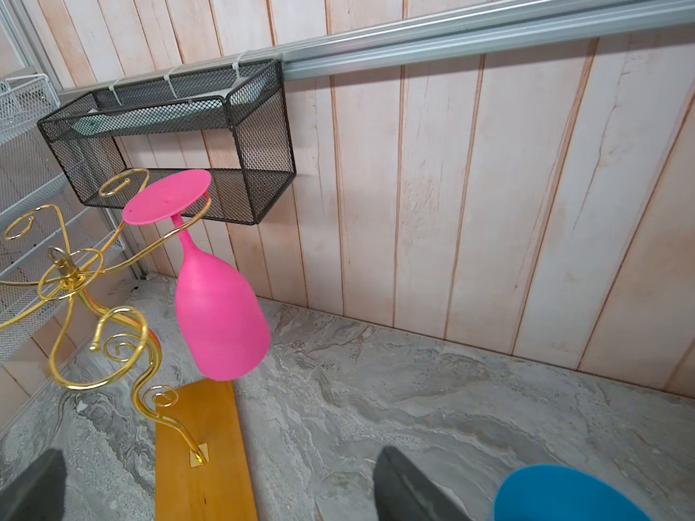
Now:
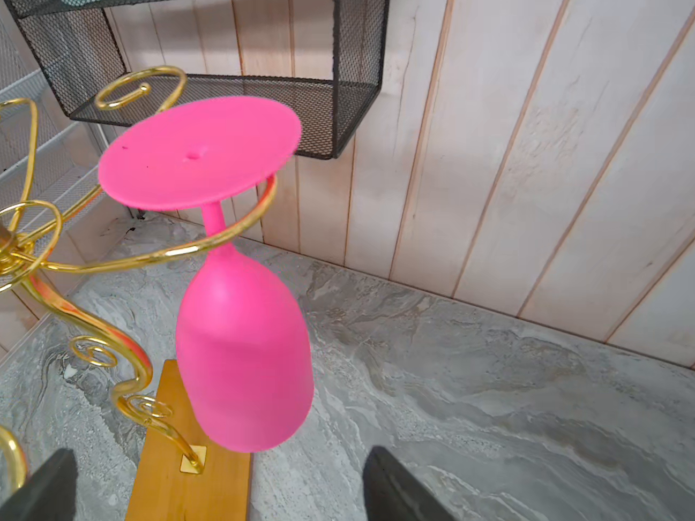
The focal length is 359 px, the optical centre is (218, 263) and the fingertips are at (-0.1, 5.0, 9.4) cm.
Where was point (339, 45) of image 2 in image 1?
[241, 146]
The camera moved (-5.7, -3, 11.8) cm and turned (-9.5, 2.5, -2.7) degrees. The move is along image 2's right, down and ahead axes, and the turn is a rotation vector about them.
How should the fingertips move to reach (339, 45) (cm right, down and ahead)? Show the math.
Same point in image 1: (241, 146)
Lens distortion: small
Corrected for the turn = (241, 146) rotated by (9.5, -2.5, 2.7) degrees = (234, 77)
Shift in x = 234 − 339 = -105 px
Pixels from centre = 234 − 218 = 16 px
Depth = (focal length × move right − pixels from centre × move ahead) / shift = (359 × (-5.7) − 16 × 11.8) / (-105) = (-2046.3 − 188.8) / (-105) = -2235.1 / (-105) = 21.3 cm
Right of the camera ≈ 7.2 cm
Down from the camera ≈ -12.1 cm
From the fingertips = (right, down, depth) − fingertips = (7.2, -12.1, 21.3) − (-0.1, 5.0, 9.4) = (7.3, -17.1, 11.9) cm
Is that point where the fingertips would close? no
